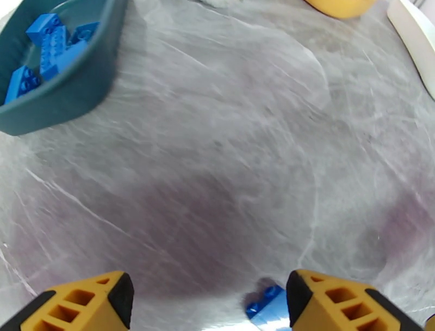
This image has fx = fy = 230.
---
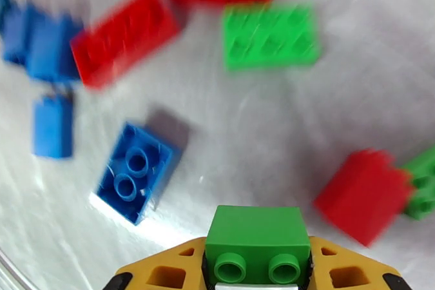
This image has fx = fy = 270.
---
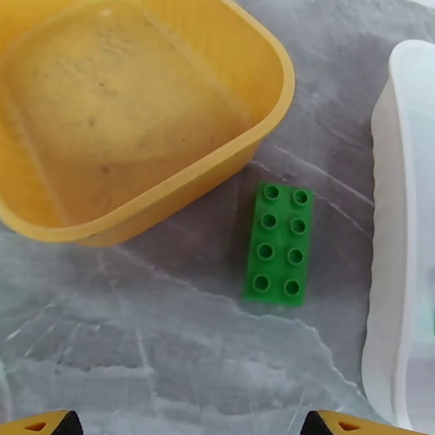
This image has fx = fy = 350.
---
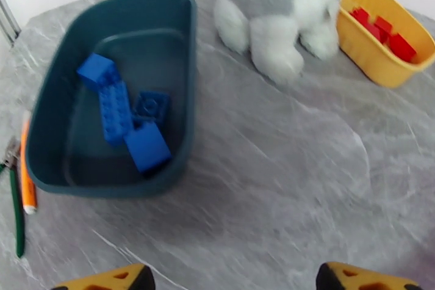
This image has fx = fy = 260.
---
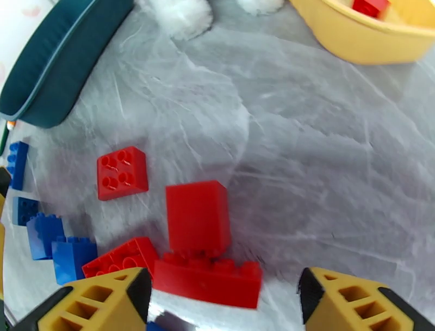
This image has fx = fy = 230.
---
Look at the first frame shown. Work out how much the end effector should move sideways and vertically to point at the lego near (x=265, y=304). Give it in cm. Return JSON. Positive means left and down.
{"left_cm": -3.3, "down_cm": 5.1}
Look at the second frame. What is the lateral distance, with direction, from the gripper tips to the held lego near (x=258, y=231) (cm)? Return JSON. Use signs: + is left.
{"left_cm": 0.1}
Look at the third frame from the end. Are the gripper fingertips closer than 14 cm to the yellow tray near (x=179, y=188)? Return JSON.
{"estimate": true}
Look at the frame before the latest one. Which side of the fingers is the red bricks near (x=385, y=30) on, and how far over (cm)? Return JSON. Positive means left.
{"left_cm": -22.7}
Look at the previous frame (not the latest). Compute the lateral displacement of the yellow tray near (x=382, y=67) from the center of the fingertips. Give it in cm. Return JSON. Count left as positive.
{"left_cm": -18.0}
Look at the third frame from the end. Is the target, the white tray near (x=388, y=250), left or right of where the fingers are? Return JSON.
{"estimate": "right"}
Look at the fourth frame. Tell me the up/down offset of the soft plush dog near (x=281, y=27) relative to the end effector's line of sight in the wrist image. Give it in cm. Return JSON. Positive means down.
{"down_cm": -8.7}
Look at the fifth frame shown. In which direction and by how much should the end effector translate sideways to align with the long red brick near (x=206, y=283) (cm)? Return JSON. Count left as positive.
{"left_cm": 1.1}
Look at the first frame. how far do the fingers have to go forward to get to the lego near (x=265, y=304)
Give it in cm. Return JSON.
{"estimate_cm": 1.5}
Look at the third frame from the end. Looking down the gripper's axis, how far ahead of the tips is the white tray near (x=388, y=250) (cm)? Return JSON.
{"estimate_cm": 8.9}
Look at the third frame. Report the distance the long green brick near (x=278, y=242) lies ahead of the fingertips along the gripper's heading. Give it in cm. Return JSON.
{"estimate_cm": 10.3}
